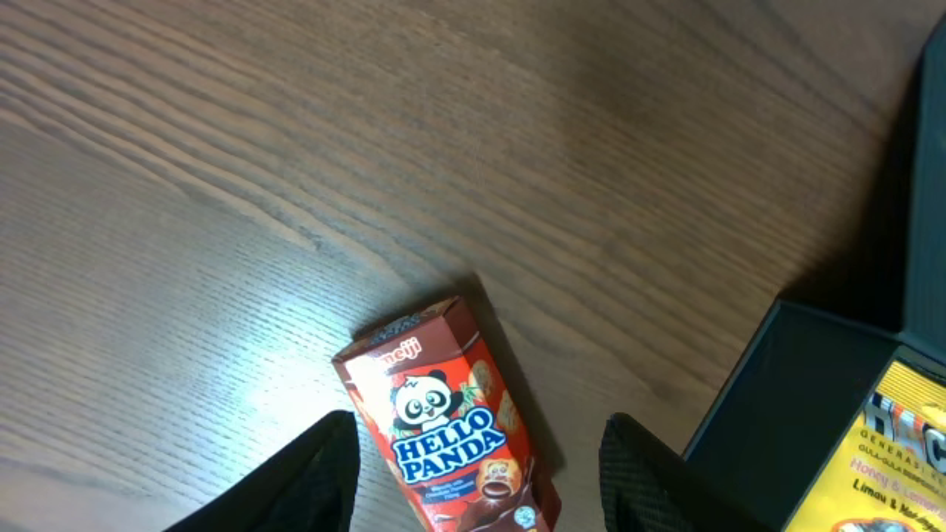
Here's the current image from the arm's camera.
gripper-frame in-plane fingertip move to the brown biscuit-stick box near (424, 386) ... Left 1.0 inches, down 3.6 inches.
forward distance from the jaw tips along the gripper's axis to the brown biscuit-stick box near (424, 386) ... 4.9 inches.
